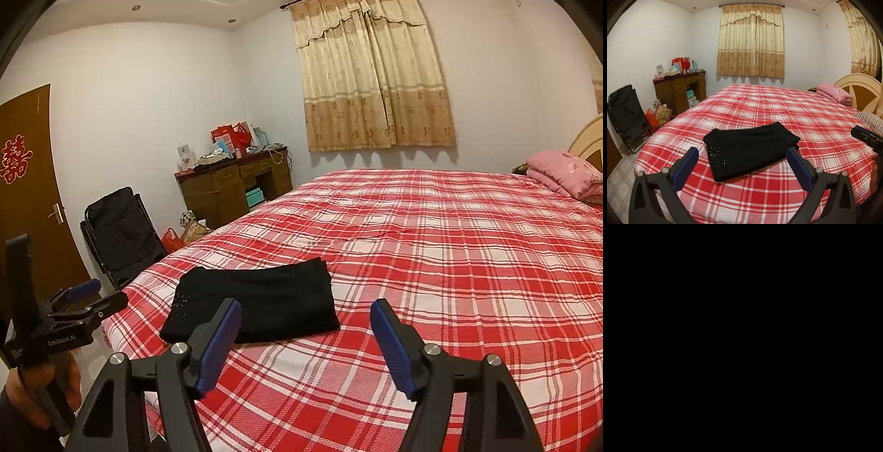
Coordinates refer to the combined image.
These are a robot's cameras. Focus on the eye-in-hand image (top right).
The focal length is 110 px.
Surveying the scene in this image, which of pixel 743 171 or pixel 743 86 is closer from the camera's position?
pixel 743 171

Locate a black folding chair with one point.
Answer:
(626, 114)

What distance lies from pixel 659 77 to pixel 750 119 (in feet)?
6.15

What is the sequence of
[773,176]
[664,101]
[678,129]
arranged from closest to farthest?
[773,176] < [678,129] < [664,101]

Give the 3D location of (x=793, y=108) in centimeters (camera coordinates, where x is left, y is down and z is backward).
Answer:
(-36.8, -6.5, -68.2)

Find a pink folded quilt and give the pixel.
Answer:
[835, 93]

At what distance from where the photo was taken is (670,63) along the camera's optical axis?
1.65m

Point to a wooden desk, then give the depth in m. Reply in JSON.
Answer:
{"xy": [681, 91], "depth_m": 1.557}

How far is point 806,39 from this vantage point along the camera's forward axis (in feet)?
5.05

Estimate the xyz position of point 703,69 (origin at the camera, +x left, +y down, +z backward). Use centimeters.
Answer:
(93.6, -118.4, -225.7)

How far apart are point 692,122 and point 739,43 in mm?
2162

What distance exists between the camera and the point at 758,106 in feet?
2.23

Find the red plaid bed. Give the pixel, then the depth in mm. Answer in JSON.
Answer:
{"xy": [805, 121], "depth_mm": 518}

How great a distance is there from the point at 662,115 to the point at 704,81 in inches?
49.65

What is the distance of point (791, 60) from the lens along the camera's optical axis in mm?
1873

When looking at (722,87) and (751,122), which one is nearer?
(751,122)

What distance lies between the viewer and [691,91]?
1940 mm

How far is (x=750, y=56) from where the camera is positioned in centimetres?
194.0

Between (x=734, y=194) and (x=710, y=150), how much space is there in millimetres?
142

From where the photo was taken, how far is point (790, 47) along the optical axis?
174.3 cm

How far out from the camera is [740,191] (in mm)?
200

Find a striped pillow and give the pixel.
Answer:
[871,121]

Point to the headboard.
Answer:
(862, 87)
